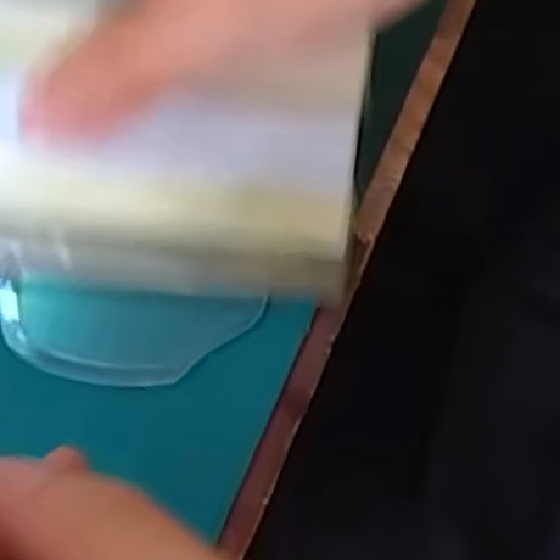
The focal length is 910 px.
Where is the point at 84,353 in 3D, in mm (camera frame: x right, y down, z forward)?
(-48, 18, 229)

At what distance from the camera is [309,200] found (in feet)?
0.699

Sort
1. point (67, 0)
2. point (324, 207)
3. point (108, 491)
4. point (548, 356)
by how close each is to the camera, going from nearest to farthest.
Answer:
point (108, 491) < point (67, 0) < point (324, 207) < point (548, 356)

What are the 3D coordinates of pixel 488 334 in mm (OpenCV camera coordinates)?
(79, 21, 348)

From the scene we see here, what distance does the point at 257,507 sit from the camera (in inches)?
9.05

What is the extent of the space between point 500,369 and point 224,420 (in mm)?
148

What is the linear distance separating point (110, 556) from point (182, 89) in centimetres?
9.5

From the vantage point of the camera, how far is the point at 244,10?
17.6 centimetres

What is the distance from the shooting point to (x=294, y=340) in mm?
234

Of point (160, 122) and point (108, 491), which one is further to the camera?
point (160, 122)

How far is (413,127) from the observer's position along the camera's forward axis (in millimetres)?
246

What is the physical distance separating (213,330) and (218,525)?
48mm

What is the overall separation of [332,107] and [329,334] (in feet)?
0.208

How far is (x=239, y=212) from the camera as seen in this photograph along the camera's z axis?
0.704 ft

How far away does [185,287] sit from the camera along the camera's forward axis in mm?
223

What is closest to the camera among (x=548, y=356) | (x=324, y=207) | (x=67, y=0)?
(x=67, y=0)

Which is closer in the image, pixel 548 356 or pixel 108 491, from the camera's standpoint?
pixel 108 491

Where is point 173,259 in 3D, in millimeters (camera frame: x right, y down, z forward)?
(-26, -5, 220)

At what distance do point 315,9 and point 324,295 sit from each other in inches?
2.94

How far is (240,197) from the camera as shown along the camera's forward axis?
0.697ft

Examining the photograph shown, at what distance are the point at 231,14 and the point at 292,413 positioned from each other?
10.4 cm

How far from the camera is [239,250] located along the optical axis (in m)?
0.219

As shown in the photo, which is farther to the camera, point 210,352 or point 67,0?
point 210,352
